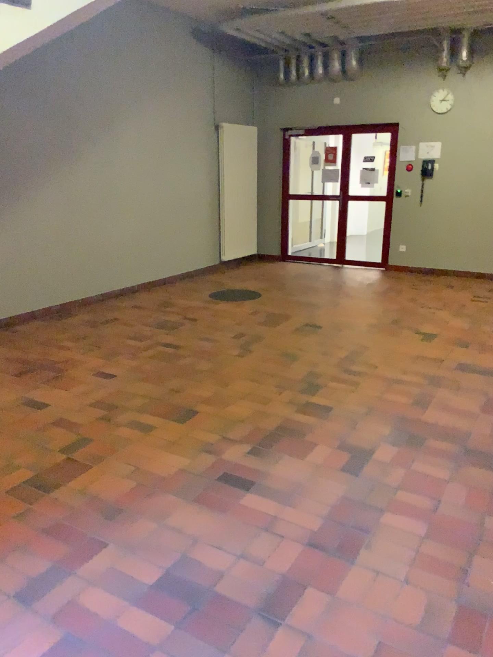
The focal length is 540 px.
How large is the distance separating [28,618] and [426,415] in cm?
251

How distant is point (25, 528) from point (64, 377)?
5.99 feet

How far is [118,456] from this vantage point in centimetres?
296

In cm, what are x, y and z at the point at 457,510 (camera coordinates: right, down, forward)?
(97, 87, 250)

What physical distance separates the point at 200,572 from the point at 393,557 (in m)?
0.78

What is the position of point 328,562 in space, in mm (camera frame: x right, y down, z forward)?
(332, 960, 2170)

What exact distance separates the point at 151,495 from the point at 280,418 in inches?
42.6

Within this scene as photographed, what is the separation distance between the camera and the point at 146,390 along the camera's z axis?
152 inches

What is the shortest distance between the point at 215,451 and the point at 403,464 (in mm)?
1011

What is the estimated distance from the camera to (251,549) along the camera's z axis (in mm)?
2242

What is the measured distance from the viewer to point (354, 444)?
3113mm

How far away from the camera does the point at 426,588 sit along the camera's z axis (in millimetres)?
2045

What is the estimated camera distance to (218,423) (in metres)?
3.36

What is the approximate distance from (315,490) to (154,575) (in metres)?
0.91

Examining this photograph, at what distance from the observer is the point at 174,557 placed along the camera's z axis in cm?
220

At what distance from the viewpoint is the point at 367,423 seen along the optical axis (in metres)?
3.36

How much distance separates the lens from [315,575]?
210 centimetres

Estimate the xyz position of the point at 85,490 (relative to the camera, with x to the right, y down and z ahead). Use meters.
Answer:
(-0.78, 0.82, 2.65)
